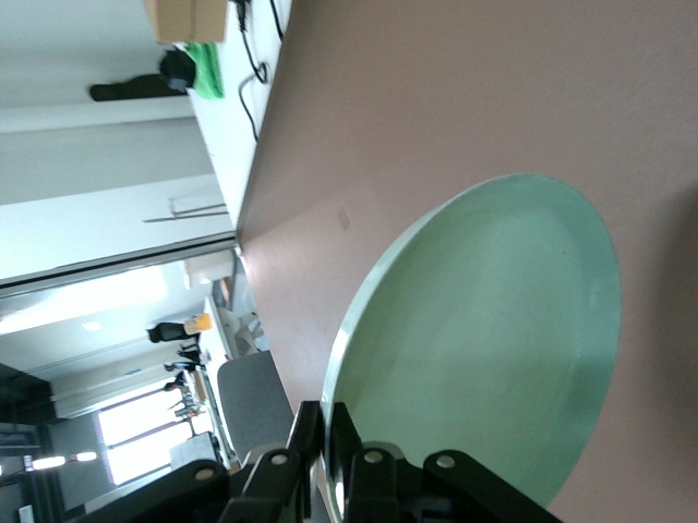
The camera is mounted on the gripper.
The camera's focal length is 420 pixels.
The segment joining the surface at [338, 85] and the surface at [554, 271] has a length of 40 cm.
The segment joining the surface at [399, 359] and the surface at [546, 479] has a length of 12 cm.
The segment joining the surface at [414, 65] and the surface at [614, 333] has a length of 28 cm.
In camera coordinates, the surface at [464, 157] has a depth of 36 cm.
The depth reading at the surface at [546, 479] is 22 cm.
